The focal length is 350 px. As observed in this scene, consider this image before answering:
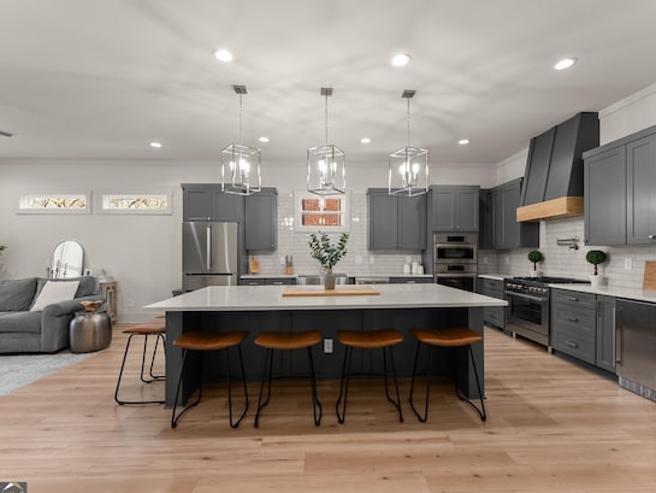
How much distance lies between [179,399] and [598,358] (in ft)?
13.2

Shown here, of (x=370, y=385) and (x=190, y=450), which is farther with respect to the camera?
(x=370, y=385)

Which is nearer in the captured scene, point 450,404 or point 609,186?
point 450,404

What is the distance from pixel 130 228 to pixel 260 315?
4537 mm

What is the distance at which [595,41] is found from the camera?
2764 mm

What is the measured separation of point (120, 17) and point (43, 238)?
557cm

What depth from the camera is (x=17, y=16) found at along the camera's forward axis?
2.56 meters

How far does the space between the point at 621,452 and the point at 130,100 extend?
5.35 metres

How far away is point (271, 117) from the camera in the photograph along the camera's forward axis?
4368 mm

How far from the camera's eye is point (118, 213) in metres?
6.48

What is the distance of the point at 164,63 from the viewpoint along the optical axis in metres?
3.15

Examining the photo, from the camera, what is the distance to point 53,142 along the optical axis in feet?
17.9

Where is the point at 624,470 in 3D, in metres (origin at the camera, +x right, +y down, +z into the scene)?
(1.75, 1.32, 1.99)

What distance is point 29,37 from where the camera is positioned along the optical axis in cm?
280

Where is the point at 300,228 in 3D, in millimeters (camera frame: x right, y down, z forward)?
(-506, -332, 6471)

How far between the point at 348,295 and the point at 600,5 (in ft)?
9.28

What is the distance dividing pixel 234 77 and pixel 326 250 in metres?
1.89

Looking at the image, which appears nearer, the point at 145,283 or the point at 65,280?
the point at 65,280

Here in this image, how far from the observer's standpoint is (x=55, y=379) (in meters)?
3.61

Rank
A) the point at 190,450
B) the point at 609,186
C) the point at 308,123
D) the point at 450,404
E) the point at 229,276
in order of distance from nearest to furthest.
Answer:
the point at 190,450
the point at 450,404
the point at 609,186
the point at 308,123
the point at 229,276

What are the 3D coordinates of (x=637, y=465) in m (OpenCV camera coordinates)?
(1.87, 1.32, 2.04)

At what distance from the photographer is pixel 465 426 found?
2.52m

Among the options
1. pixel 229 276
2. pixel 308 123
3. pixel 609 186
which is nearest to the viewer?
pixel 609 186
